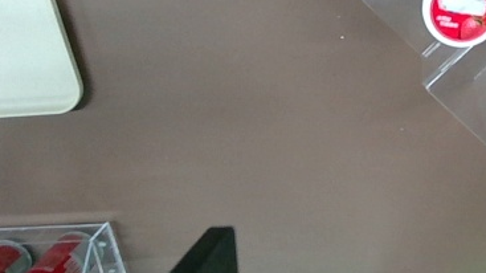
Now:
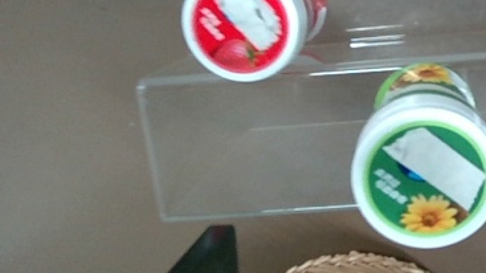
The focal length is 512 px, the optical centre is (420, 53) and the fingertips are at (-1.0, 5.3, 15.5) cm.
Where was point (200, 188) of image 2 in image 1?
out of view
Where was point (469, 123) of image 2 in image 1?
out of view
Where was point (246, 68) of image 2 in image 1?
[482, 30]
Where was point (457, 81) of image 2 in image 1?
out of view
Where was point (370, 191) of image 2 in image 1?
out of view
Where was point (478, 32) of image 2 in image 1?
out of view
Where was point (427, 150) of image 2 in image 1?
out of view
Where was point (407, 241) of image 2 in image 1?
out of view
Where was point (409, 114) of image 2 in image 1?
out of view
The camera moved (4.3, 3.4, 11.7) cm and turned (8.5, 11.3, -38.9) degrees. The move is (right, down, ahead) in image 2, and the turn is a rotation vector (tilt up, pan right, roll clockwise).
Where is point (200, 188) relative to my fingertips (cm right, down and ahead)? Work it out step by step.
In image 1: out of view, so can't triangulate
Depth ~ 29.0 cm
Right of the camera = (x - centre x) * depth / focal length = (200 - 420) * 29.0 / 512 = -12.5 cm
Down from the camera = (y - centre y) * depth / focal length = (188 - 53) * 29.0 / 512 = 7.6 cm
From the fingertips = (right, down, depth) - fingertips = (-12.5, 7.6, 29.0) - (-1.0, 5.3, 15.5) = (-11.5, 2.3, 13.5) cm
Would closing now pinch that exact spot? no
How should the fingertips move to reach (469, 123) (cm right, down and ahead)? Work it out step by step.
In image 1: out of view, so can't triangulate
Depth ~ 18.0 cm
Right of the camera = (x - centre x) * depth / focal length = (469 - 420) * 18.0 / 512 = 1.7 cm
Down from the camera = (y - centre y) * depth / focal length = (123 - 53) * 18.0 / 512 = 2.5 cm
From the fingertips = (right, down, depth) - fingertips = (1.7, 2.5, 18.0) - (-1.0, 5.3, 15.5) = (2.7, -2.8, 2.5) cm
Would closing now pinch that exact spot? no
